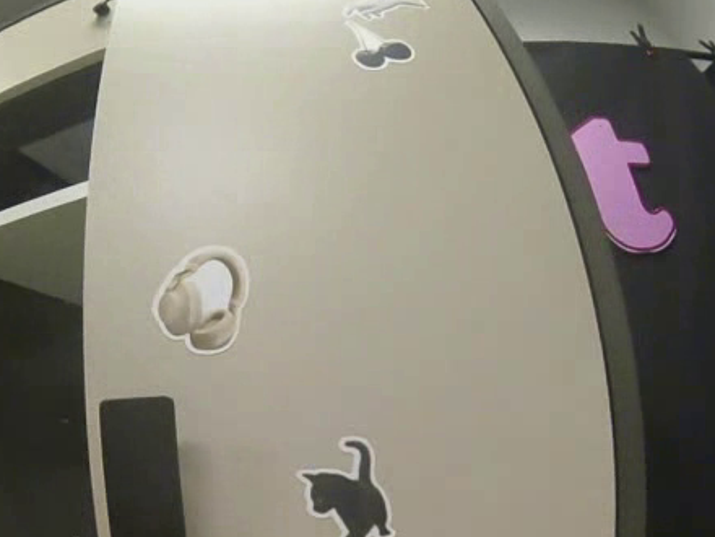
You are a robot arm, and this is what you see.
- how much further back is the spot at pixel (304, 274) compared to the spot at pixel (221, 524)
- 5 cm
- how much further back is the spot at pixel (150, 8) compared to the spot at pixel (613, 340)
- 11 cm
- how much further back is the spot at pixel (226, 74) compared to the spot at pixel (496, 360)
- 7 cm
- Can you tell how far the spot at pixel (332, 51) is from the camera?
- 31 cm
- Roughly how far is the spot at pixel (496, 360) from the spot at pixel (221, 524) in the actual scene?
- 16 cm
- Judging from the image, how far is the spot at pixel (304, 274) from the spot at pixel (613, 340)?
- 16 cm
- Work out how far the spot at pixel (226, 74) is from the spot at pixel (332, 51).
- 7 cm
